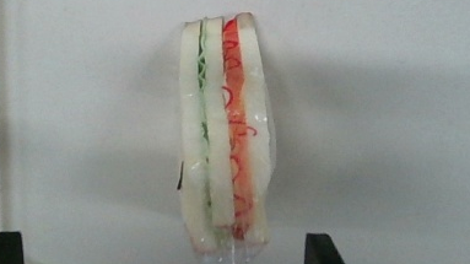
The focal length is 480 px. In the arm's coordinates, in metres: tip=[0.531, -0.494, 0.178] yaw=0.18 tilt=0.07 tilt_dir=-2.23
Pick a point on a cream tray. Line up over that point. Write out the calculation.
Cream tray: at (396, 129)
Going straight down, the gripper lands at: (188, 148)
Error right in the image ≈ 0.138 m
Error up in the image ≈ -0.015 m (measured in the arm's xy plane; from this camera angle, the point appears above the landing spot)
Image right, in the arm's axes = (cos(yaw), sin(yaw)) = (cos(0.18), sin(0.18)) = (0.984, 0.179)
Image up, in the arm's axes = (-sin(yaw), cos(yaw)) = (-0.179, 0.984)
Move = error right × image right + error up × image up = 0.138 × (0.984, 0.179) + (-0.015) × (-0.179, 0.984) = (0.138, 0.010) m
Target = tip + move = (0.531, -0.494) + (0.138, 0.010) = (0.669, -0.484) m
Length of the move = √(0.138² + 0.010²) = 0.138 m
Lined up before the move (within 0.02 m)? 0.138 ≥ 0.02, so no
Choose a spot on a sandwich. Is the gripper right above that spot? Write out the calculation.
Sandwich: at (222, 143)
Going straight down, the gripper lands at: (188, 148)
Error right in the image ≈ 0.018 m
Error up in the image ≈ 0.003 m
Image right, in the arm's axes = (cos(yaw), sin(yaw)) = (cos(0.18), sin(0.18)) = (0.984, 0.179)
Image up, in the arm's axes = (-sin(yaw), cos(yaw)) = (-0.179, 0.984)
Move = error right × image right + error up × image up = 0.018 × (0.984, 0.179) + 0.003 × (-0.179, 0.984) = (0.017, 0.006) m
Target = tip + move = (0.531, -0.494) + (0.017, 0.006) = (0.548, -0.488) m
Length of the move = √(0.017² + 0.006²) = 0.018 m
Lined up (within 0.02 m)? 0.018 < 0.02, so yes
